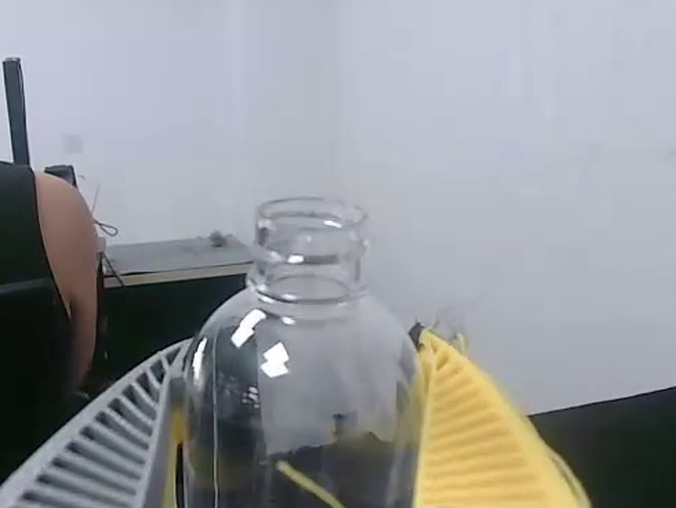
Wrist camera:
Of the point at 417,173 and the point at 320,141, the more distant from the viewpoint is the point at 320,141.
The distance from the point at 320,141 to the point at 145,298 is 1.9 ft.
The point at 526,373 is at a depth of 3.4 ft.
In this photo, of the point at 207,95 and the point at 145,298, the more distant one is the point at 207,95.
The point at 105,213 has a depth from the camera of 5.7 ft.
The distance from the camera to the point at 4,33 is 5.3 ft.
